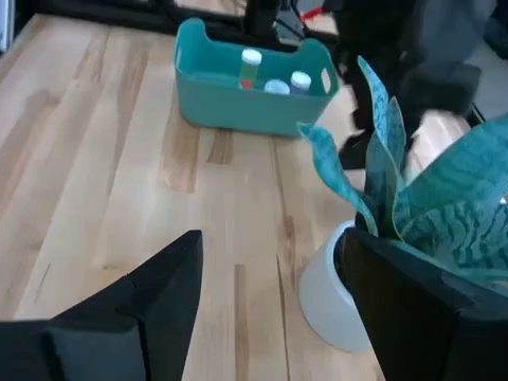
how far ahead along the gripper direction is the white cap at pixel [251, 54]
Use mm. -> 404mm forward.
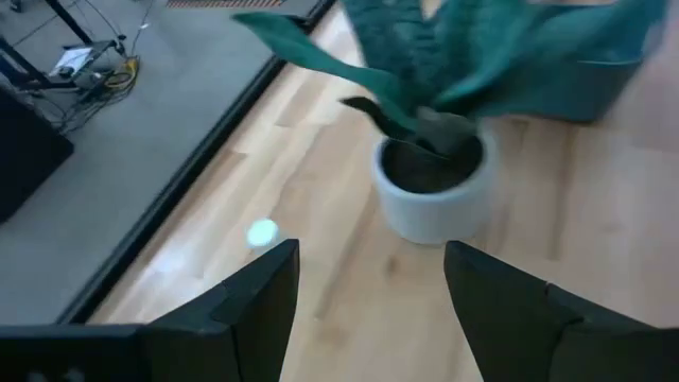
how far ahead along the gripper direction is the white cap at pixel [262, 232]
Use mm. -> 163mm forward.
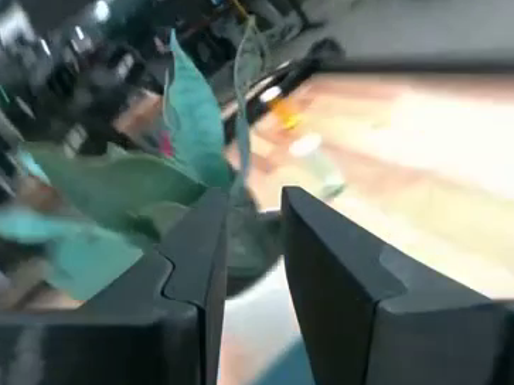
how far ahead along the gripper direction is the plant at pixel [130, 191]
Use mm. -> 120mm forward.
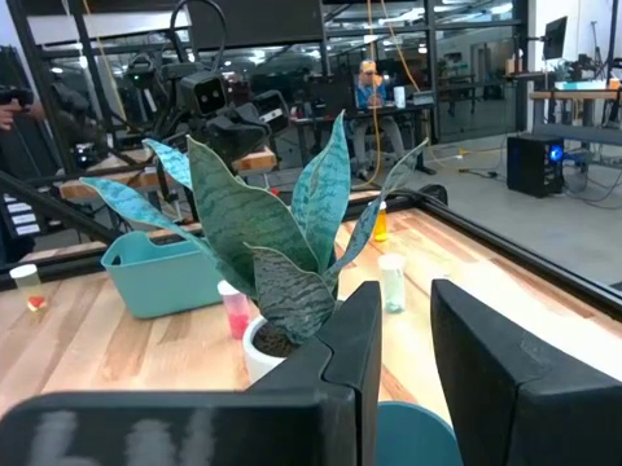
how far ahead along the gripper direction is the plant at pixel [267, 244]
Use mm. -> 130mm forward.
